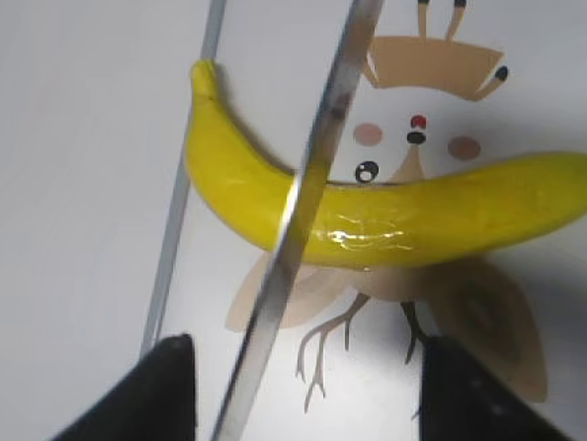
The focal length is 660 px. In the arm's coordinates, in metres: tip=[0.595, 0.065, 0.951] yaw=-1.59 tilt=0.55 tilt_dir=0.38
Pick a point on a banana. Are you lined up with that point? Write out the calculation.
Banana: pixel (426, 217)
Spot straight below the gripper: (394, 341)
Gap right in the image ≈ 0.016 m
Gap up in the image ≈ 0.049 m
Image right, in the arm's axes = (cos(yaw), sin(yaw)) = (cos(-1.59), sin(-1.59)) = (-0.019, -1.000)
Image up, in the arm's axes = (-sin(yaw), cos(yaw)) = (1.000, -0.019)
Move = gap right · image right + gap up · image up = 0.016 · (-0.019, -1.000) + 0.049 · (1.000, -0.019) = (0.049, -0.017) m
New position = tip + move = (0.595, 0.065) + (0.049, -0.017) = (0.644, 0.048) m
Distance to move = √(0.049² + (-0.017)²) = 0.052 m
Lined up (within 0.02 m)? 0.052 ≥ 0.02, so no
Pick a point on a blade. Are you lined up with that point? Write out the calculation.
Blade: pixel (318, 164)
Spot straight below the gripper: (394, 341)
Gap right in the image ≈ -0.032 m
Gap up in the image ≈ 0.078 m
Image right, in the arm's axes = (cos(yaw), sin(yaw)) = (cos(-1.59), sin(-1.59)) = (-0.019, -1.000)
Image up, in the arm's axes = (-sin(yaw), cos(yaw)) = (1.000, -0.019)
Move = gap right · image right + gap up · image up = -0.032 · (-0.019, -1.000) + 0.078 · (1.000, -0.019) = (0.079, 0.031) m
New position = tip + move = (0.595, 0.065) + (0.079, 0.031) = (0.674, 0.096) m
Distance to move = √(0.079² + 0.031²) = 0.085 m
Lined up (within 0.02 m)? 0.085 ≥ 0.02, so no
